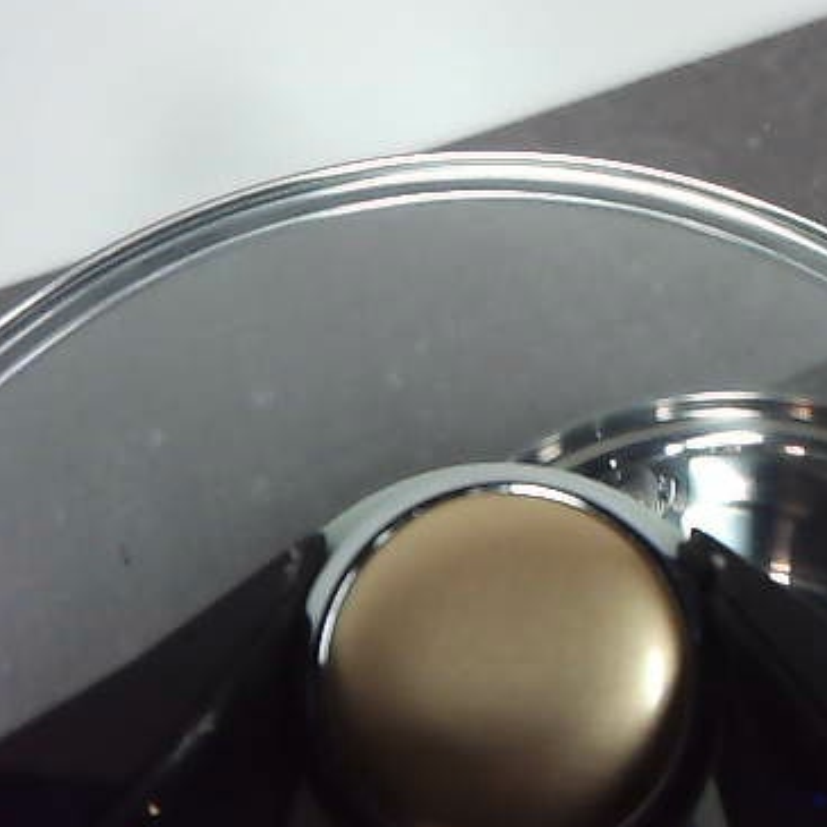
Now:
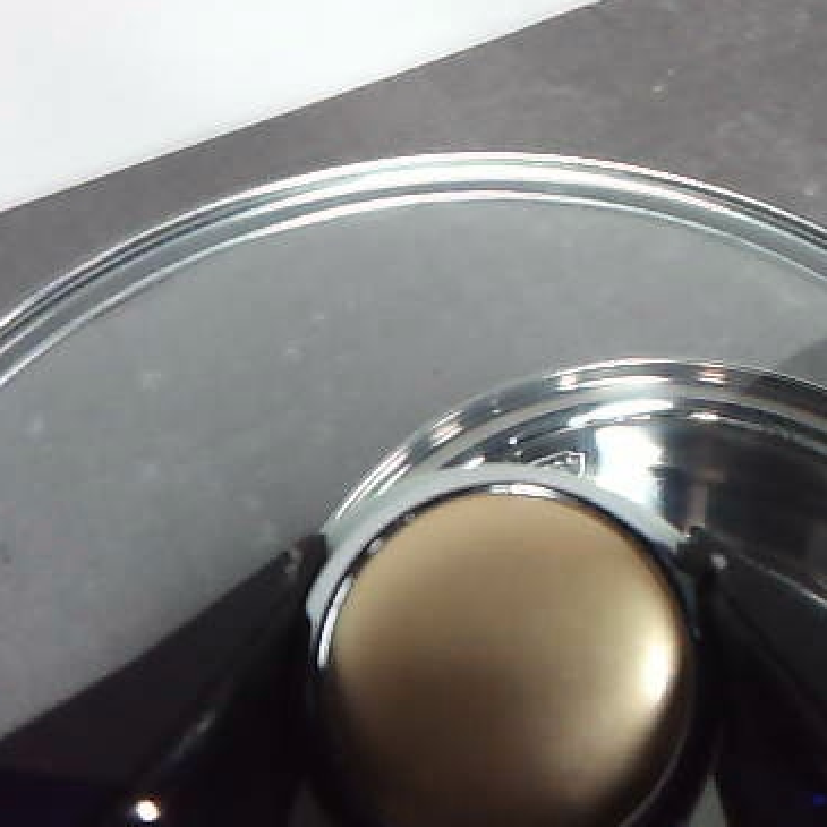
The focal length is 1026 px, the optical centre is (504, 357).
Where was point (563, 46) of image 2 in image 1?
[662, 100]
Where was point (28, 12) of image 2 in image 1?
[175, 62]
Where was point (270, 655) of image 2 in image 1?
on the gripper
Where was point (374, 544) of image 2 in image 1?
moved
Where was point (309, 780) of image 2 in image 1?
on the gripper
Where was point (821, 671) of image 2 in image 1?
on the gripper
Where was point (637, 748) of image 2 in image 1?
moved
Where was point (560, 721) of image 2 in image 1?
moved
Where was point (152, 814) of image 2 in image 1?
on the gripper
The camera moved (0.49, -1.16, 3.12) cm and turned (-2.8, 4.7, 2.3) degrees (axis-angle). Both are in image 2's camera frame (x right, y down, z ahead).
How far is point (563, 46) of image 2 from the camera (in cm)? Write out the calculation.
Match in image 1: (662, 100)
Lens distortion: small
Corrected for the turn = (662, 100) rotated by (2.8, -4.7, -2.3) degrees = (567, 44)
Parallax in x = 567 − 563 = 4 px, too small to triangulate
Estimated depth ≈ 80.7 cm
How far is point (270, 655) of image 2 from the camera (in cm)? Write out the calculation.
Match in image 1: it moves with the camera, so can't triangulate
Estimated depth ≈ 10.1 cm
